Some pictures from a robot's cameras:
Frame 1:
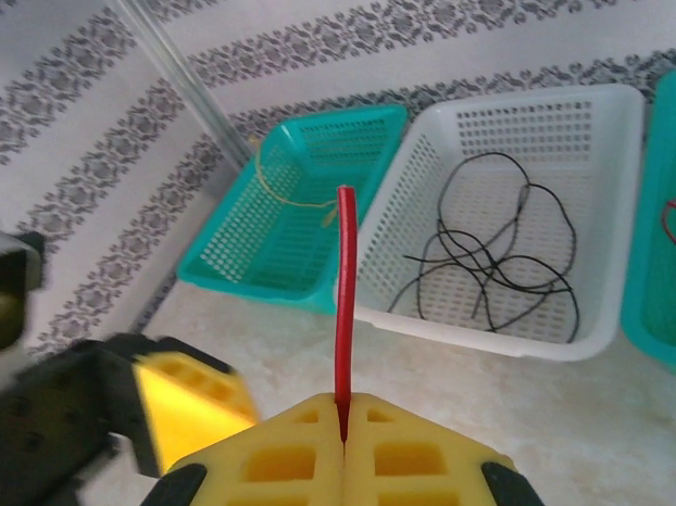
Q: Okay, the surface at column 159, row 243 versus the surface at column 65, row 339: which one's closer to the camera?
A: surface at column 65, row 339
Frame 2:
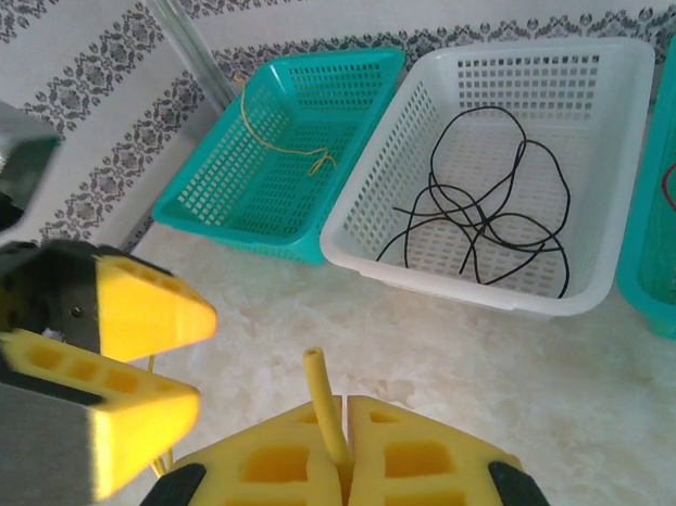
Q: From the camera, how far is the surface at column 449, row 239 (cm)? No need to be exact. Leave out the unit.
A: 51
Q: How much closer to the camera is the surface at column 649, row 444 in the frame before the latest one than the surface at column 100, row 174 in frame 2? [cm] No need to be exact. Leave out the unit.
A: 37
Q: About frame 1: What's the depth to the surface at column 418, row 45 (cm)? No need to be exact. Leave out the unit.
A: 60
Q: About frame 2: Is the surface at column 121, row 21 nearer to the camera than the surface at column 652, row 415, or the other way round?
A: surface at column 652, row 415
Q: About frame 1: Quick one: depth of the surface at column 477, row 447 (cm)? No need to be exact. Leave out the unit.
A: 7
